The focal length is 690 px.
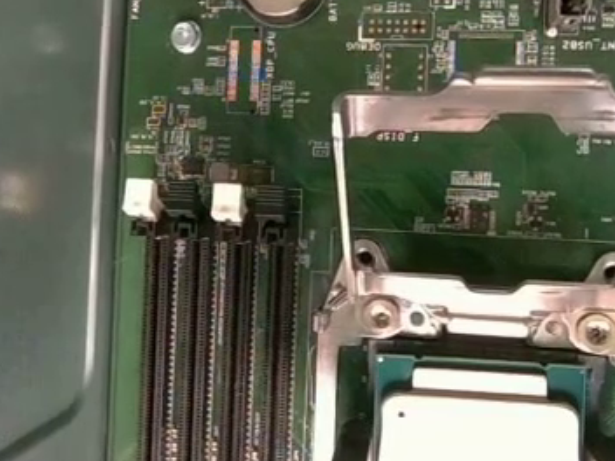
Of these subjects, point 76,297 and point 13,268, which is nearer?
point 13,268

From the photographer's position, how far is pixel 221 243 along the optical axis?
0.528 ft

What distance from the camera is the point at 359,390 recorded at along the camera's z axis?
164mm

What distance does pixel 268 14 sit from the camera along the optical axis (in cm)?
15.8

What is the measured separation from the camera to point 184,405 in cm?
16.8

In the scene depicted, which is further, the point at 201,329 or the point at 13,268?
the point at 201,329

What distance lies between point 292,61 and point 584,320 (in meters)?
0.087

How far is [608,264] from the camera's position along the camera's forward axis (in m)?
0.153

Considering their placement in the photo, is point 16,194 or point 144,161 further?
point 144,161

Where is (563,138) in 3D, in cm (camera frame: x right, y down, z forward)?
(5.7, -2.1, 15.5)

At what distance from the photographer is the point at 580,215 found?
0.154m

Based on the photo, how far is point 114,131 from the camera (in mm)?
168

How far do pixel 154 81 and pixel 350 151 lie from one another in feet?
0.169

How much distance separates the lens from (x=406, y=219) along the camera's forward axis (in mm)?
160

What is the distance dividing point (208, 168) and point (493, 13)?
7.5cm

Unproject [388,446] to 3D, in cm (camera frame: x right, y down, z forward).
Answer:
(1.7, 4.6, 15.1)

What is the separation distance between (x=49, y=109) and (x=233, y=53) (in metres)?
0.045
